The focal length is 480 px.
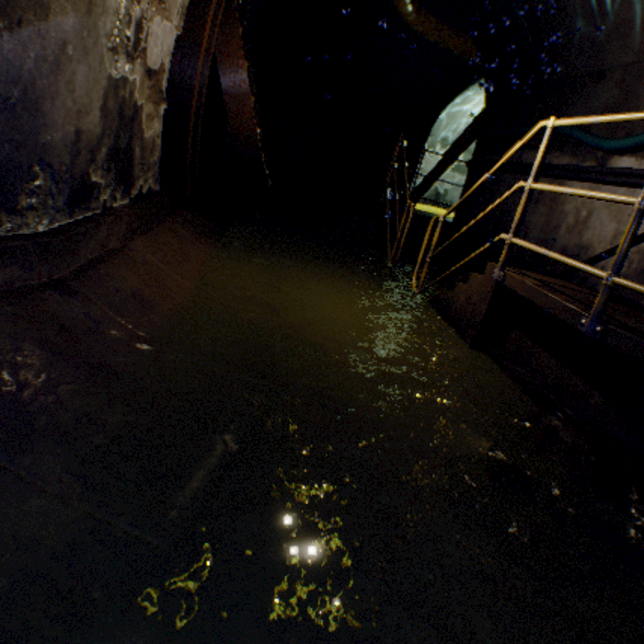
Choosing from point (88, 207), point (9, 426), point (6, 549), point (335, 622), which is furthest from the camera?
point (88, 207)

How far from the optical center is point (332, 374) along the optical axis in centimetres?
361

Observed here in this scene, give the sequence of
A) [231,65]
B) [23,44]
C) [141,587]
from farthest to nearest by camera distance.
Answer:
[231,65] → [23,44] → [141,587]

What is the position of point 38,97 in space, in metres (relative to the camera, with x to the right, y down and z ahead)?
(-1.36, -1.08, 2.23)

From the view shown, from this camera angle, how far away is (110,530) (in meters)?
1.66

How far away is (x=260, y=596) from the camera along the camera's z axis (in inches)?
68.9

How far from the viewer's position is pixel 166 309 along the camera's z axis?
10.7 ft

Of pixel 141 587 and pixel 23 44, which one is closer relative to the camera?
pixel 141 587

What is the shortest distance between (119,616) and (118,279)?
2051 mm

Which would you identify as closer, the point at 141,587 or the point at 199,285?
the point at 141,587

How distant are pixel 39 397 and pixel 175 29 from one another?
137 inches

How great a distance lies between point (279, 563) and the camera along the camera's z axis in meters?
1.90

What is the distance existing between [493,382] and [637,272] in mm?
1862

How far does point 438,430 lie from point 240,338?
4.83 feet

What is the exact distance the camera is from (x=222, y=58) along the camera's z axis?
14.5 ft

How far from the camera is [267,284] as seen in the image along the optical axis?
4.94 metres

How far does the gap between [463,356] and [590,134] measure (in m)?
3.05

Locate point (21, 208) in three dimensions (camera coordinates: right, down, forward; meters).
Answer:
(-1.51, -0.58, 2.39)

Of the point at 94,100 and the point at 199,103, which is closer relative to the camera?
the point at 94,100

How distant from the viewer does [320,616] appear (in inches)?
68.7

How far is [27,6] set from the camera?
6.59 ft

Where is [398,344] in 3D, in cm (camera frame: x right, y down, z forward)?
(74, 20, 465)

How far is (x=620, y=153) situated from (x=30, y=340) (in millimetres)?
5506
